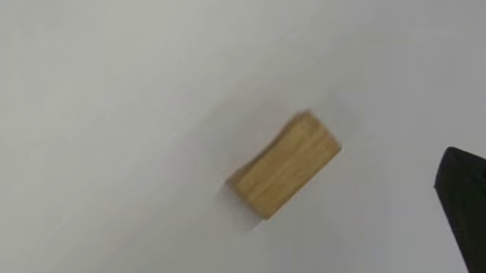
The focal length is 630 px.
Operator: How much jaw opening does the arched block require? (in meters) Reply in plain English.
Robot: I'd say 0.030 m.
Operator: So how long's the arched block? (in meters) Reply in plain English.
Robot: around 0.062 m
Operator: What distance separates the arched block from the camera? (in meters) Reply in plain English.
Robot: The depth is 0.340 m.
